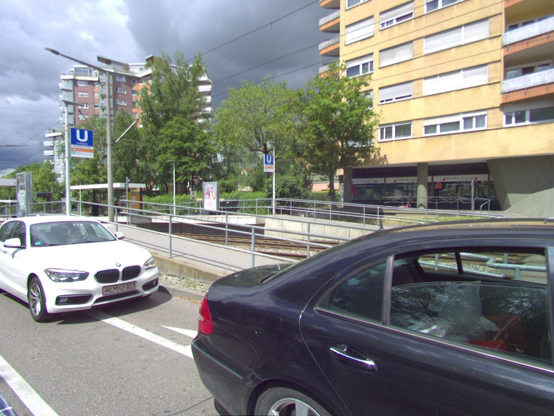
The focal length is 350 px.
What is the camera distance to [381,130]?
1101 inches

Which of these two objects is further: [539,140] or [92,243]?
[539,140]

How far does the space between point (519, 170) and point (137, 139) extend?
47.6 metres

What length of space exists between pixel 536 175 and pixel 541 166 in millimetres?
540

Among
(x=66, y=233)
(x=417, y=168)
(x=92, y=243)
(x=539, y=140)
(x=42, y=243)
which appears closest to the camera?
(x=92, y=243)

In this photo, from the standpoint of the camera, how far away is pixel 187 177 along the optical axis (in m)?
48.7

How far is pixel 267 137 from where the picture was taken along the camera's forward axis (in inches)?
1513

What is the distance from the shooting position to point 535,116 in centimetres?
2614

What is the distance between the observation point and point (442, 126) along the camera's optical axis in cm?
2472

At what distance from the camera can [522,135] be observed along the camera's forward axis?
21.6 m

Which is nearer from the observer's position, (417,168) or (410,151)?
(410,151)

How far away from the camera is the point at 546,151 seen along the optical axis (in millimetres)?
20849

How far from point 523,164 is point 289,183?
16042mm

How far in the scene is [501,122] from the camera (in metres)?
22.3

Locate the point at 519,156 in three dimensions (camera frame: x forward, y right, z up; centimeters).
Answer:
(2272, 1503, 311)

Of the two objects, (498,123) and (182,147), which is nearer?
(498,123)

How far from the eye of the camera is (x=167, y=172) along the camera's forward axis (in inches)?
1930

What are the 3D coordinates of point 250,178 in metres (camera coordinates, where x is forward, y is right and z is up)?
(48.07, -3.73, 3.98)

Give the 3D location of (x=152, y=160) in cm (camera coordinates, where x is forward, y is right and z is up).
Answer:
(5352, -1989, 735)

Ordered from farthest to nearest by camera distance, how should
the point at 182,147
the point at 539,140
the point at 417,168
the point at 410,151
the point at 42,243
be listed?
the point at 182,147 → the point at 417,168 → the point at 410,151 → the point at 539,140 → the point at 42,243

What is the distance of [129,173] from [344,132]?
45.1m

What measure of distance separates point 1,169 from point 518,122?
5211 cm

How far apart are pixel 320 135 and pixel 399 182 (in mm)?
8837
